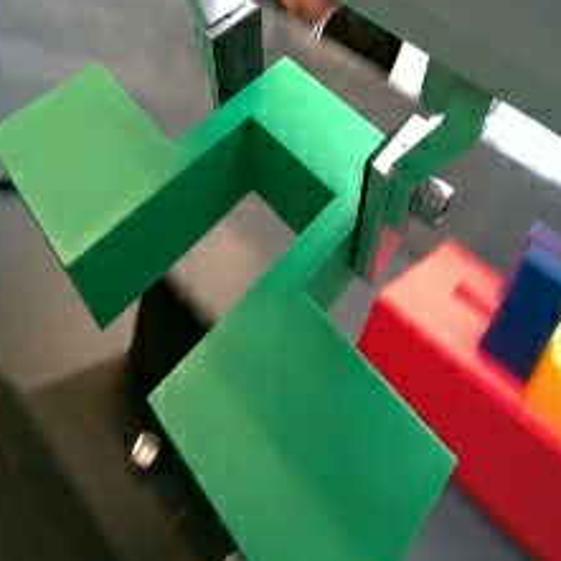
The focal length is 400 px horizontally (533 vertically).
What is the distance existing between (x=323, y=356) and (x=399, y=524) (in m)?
0.03

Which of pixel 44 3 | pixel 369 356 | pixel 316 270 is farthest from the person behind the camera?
pixel 44 3

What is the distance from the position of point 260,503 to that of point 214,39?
11.2 cm

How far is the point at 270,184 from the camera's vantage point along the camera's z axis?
155 millimetres

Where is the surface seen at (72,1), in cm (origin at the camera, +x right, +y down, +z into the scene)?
(-17.4, -17.5, 32.4)

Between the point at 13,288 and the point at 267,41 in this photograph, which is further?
the point at 267,41

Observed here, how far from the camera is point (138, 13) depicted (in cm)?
38.1

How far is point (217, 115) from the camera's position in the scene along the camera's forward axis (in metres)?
0.14

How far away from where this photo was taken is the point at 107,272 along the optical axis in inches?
5.15

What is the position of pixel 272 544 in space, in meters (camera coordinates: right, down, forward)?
(-0.002, 0.042, 0.084)

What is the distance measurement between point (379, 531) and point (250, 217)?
34.5 cm

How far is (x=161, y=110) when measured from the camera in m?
0.38

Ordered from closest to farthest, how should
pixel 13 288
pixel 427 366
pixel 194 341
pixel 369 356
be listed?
pixel 194 341 < pixel 13 288 < pixel 427 366 < pixel 369 356

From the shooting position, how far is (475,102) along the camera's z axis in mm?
85

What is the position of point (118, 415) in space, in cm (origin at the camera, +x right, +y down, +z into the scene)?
(-7.1, 4.4, 17.2)

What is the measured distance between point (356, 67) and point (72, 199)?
0.53 meters

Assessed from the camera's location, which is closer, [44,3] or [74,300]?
[74,300]

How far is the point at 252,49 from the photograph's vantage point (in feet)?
0.49

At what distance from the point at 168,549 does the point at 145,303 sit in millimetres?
81

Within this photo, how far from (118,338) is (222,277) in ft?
0.34

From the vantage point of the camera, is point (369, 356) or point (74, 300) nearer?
point (74, 300)

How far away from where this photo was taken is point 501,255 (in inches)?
19.20

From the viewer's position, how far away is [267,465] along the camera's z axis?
90 mm
